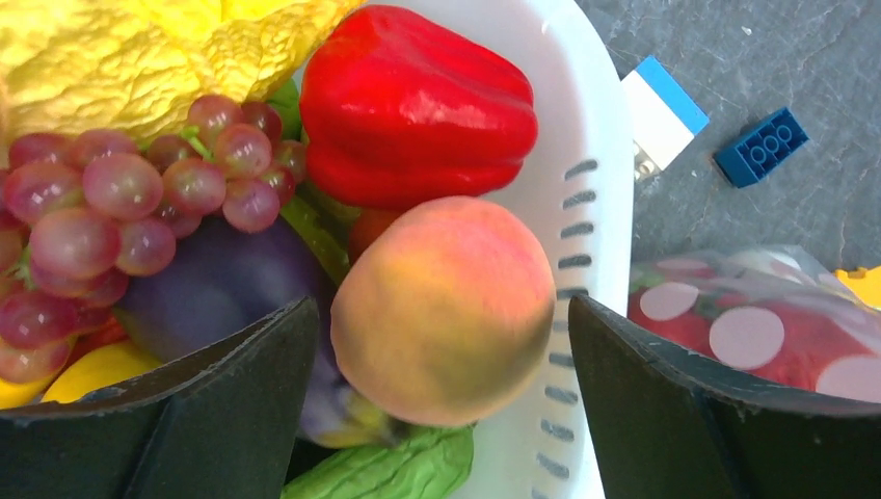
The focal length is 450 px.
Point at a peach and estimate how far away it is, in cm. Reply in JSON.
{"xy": [447, 301], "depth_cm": 12.9}
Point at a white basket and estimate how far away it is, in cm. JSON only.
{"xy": [603, 155], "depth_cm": 16.2}
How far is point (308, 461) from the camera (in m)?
0.20
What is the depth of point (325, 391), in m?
0.16
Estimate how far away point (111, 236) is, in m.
0.12
